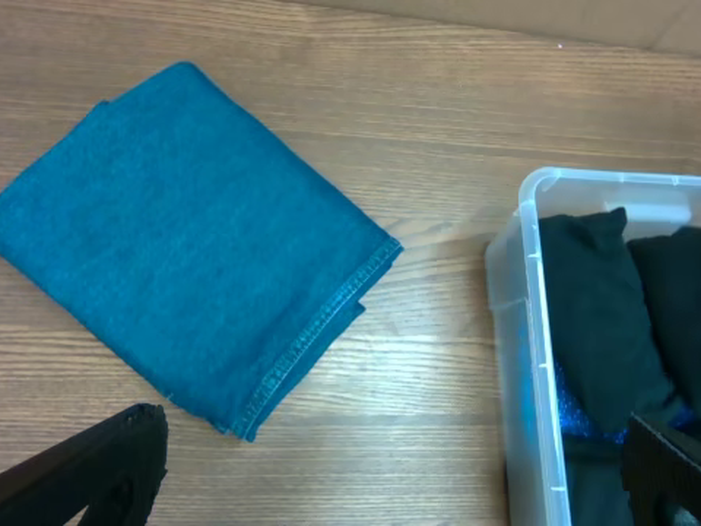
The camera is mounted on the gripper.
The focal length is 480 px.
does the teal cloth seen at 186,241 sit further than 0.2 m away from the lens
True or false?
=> true
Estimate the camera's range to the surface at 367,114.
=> 0.517 m
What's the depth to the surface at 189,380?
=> 0.375 m
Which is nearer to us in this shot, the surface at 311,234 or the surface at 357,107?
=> the surface at 311,234
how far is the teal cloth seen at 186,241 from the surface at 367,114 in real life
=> 0.238 m
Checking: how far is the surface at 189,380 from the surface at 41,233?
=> 0.168 m
